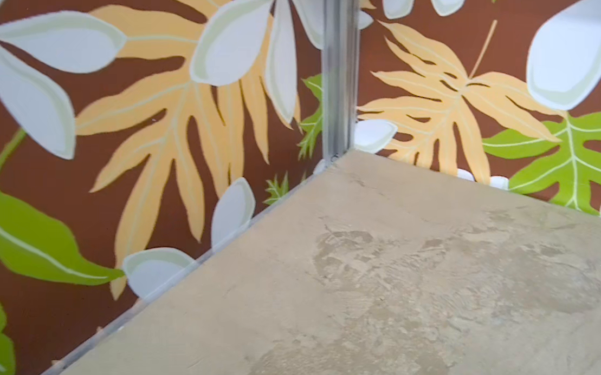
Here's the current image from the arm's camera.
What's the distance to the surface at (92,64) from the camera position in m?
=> 0.288 m.
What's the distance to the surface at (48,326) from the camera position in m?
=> 0.302 m.
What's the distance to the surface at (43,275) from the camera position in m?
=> 0.292 m.
